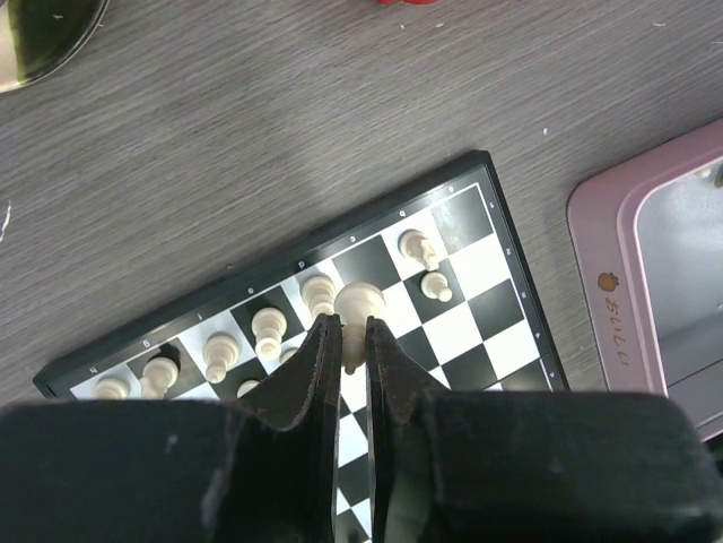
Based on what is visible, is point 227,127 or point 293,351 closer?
point 227,127

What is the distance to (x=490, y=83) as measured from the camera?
26.0 centimetres

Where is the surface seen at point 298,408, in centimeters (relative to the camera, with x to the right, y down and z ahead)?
(-1.0, 2.2, 7.3)

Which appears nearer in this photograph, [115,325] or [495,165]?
[115,325]

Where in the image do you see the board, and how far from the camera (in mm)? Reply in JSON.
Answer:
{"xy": [480, 258], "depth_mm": 268}

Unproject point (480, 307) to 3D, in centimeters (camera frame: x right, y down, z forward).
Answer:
(7.4, 2.1, 27.7)

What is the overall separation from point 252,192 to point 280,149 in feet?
0.094

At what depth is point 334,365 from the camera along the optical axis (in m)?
0.108

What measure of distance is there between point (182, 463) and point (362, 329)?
119mm

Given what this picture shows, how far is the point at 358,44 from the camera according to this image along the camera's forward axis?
0.787 ft

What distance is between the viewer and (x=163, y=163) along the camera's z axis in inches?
9.25

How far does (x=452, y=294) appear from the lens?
0.270 m

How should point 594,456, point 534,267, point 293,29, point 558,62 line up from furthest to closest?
point 534,267, point 558,62, point 293,29, point 594,456

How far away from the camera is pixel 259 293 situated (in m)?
0.246

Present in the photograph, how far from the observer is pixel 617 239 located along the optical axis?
251mm

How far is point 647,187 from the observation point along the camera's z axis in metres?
0.238

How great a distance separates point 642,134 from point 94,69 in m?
0.325

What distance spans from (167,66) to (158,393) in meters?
0.167
